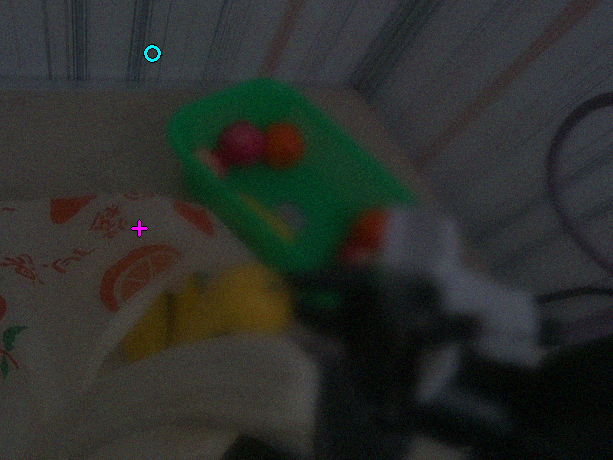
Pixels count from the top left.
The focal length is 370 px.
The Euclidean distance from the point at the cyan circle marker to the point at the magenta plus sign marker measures 45.5 centimeters.
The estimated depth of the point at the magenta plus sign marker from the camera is 27.8 centimeters.
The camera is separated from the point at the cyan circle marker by 60.9 centimeters.
